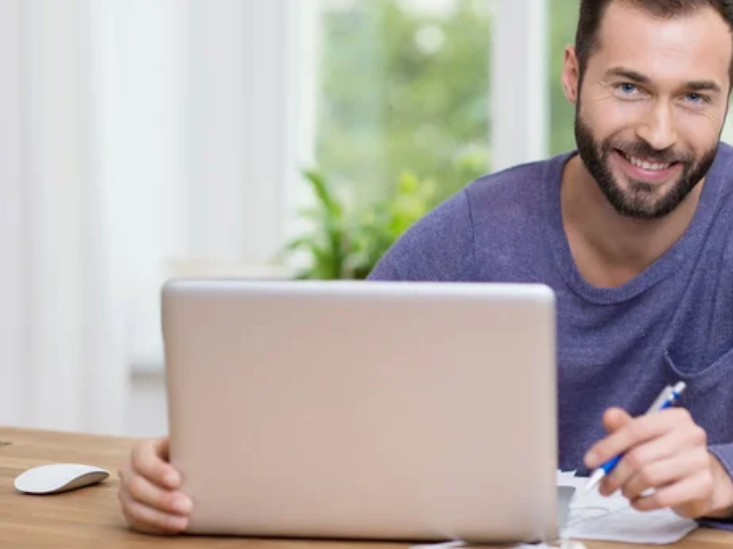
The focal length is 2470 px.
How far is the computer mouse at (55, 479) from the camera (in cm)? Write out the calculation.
Edges: (13, 484), (107, 470)
True size ≈ 11.5 cm
Apparent size = √((107 - 13)² + (484 - 470)²) = 95 px
Depth = focal length · true size / apparent size = 2470 · 11.5 / 95 = 299.0 cm
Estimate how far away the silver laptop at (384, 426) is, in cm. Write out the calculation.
Edges: (169, 411), (555, 411)
True size ≈ 35.9 cm
Apparent size = 555 - 169 = 386 px
Depth = focal length · true size / apparent size = 2470 · 35.9 / 386 = 229.7 cm
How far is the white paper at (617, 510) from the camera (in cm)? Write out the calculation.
Edges: (558, 473), (697, 527)
True size ≈ 15.6 cm
Apparent size = √((697 - 558)² + (527 - 473)²) = 149 px
Depth = focal length · true size / apparent size = 2470 · 15.6 / 149 = 258.6 cm
